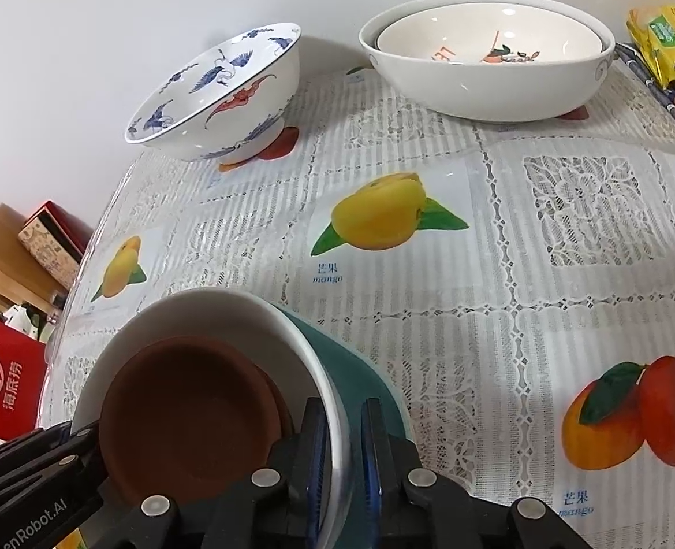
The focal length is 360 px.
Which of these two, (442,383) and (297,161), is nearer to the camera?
(442,383)

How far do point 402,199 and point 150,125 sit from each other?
26.3 centimetres

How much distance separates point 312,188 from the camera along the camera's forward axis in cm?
24.9

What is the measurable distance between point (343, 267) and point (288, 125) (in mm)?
190

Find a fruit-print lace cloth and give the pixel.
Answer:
[567,249]

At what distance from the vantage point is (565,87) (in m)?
0.161

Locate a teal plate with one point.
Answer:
(365,382)

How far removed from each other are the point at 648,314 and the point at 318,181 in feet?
0.737

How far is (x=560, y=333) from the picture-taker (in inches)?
5.56

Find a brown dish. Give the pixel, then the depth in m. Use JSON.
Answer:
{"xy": [186, 416], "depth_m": 0.120}

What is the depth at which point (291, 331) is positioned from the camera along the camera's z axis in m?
0.109

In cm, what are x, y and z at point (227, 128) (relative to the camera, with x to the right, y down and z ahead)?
(-8.2, -11.2, 24.5)

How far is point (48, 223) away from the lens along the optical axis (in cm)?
52.7

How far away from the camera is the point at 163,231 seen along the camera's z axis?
29.2 cm

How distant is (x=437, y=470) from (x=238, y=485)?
0.096 metres

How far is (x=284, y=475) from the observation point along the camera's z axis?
7.5 centimetres

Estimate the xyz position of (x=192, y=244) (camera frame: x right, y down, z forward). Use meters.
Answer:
(-0.114, -0.026, 0.266)

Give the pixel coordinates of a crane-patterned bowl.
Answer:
[221,93]

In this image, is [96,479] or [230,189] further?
[230,189]

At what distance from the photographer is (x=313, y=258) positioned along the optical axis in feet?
0.684

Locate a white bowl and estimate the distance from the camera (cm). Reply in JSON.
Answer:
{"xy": [198, 307], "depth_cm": 13.2}

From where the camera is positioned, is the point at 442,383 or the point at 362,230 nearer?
the point at 442,383
